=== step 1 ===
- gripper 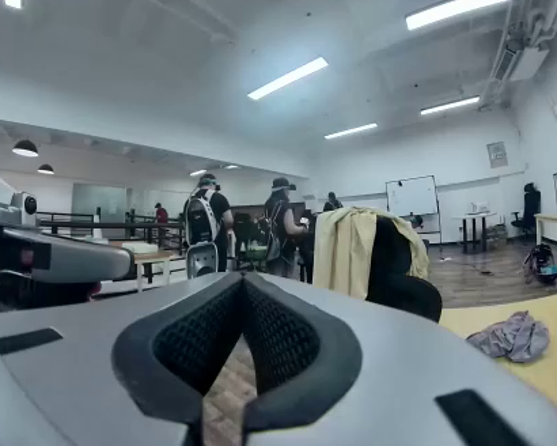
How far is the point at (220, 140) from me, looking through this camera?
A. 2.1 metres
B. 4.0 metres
B.
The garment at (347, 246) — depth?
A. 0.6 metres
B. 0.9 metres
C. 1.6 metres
A.
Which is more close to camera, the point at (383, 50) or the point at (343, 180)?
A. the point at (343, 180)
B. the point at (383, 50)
B.
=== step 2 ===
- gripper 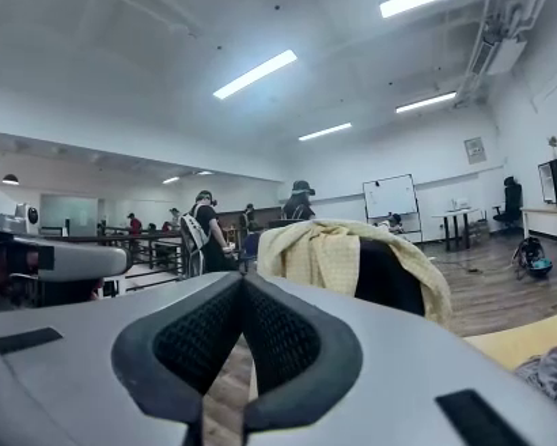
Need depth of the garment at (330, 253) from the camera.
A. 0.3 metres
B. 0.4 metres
A.
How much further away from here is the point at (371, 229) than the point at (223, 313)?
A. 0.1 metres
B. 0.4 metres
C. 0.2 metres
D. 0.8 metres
C.
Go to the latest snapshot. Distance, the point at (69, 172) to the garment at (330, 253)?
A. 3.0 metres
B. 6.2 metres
B.
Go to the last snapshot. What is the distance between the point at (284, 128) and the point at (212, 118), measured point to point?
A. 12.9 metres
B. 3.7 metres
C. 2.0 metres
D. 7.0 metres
C.
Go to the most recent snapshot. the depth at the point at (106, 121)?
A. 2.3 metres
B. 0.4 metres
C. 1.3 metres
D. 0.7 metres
A.
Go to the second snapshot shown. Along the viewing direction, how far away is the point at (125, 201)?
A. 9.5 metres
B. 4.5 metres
B.
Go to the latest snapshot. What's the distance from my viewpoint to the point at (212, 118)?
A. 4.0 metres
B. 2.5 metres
A.
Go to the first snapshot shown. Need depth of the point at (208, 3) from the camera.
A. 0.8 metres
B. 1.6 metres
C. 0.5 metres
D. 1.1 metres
B.
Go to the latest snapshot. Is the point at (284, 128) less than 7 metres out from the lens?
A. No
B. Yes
B.
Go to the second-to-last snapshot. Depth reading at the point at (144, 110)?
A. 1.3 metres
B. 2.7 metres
B.
